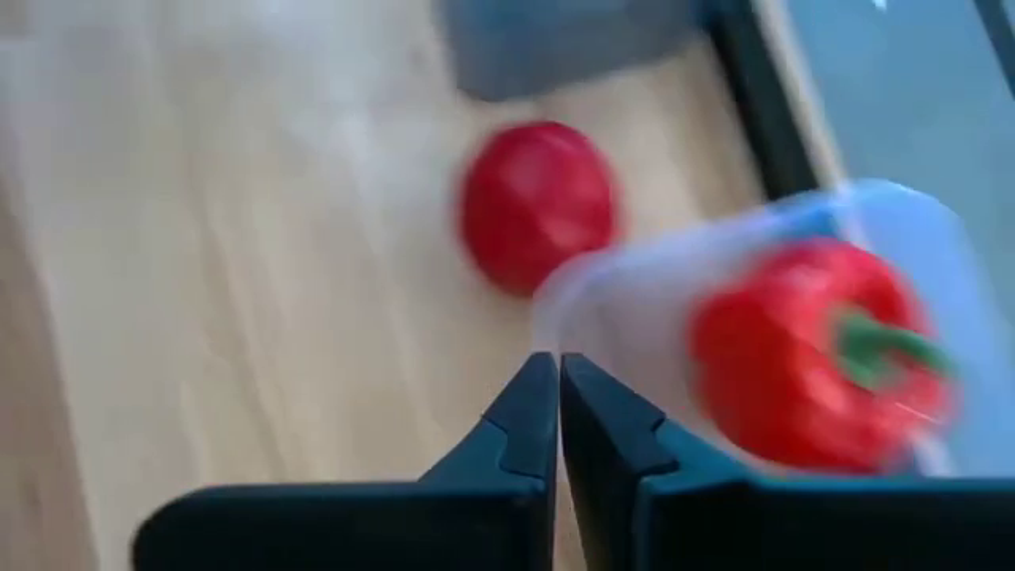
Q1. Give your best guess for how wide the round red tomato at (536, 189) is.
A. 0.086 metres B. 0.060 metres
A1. B

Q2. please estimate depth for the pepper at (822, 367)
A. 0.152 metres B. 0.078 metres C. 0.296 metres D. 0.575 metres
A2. A

